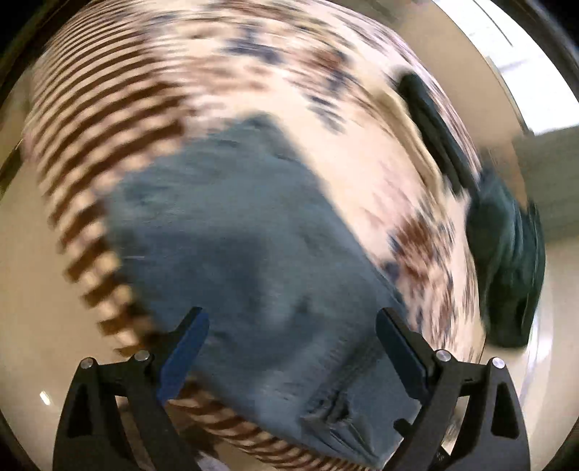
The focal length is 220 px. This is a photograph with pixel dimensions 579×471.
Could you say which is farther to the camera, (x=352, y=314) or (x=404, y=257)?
(x=404, y=257)

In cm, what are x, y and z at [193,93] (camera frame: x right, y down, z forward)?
(-9.3, -14.4, 15.5)

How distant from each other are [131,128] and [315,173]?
0.19m

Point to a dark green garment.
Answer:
(507, 261)

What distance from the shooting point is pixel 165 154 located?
14.4cm

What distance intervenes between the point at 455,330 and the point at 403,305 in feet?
1.10

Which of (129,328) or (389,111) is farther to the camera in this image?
(389,111)

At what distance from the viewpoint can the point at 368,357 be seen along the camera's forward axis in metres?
0.22

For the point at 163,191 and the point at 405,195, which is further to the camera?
the point at 405,195

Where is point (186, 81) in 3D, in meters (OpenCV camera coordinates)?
(-0.103, -0.161, 0.151)

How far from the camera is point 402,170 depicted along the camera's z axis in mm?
342

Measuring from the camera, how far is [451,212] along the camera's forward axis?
1.603ft

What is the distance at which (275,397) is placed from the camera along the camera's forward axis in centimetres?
17.0

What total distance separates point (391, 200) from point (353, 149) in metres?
0.10

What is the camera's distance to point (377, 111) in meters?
0.33

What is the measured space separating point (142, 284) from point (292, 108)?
231 mm

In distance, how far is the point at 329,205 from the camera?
229 mm

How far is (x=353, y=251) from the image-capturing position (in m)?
0.24

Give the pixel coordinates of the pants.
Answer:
[235, 236]
